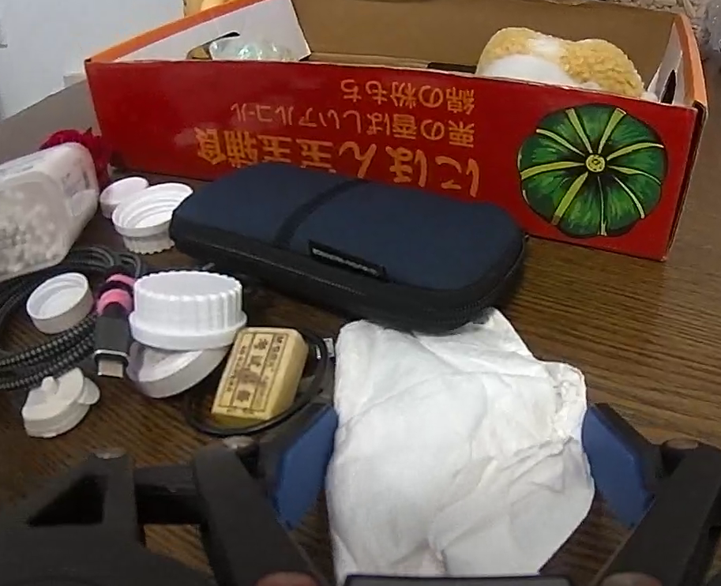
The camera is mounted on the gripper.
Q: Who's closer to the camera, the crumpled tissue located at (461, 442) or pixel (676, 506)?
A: pixel (676, 506)
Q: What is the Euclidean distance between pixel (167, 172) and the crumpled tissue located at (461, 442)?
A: roughly 25.6 cm
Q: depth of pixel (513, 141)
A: roughly 22.0 cm
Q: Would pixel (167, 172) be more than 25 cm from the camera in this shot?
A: yep
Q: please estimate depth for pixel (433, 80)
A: roughly 21.9 cm
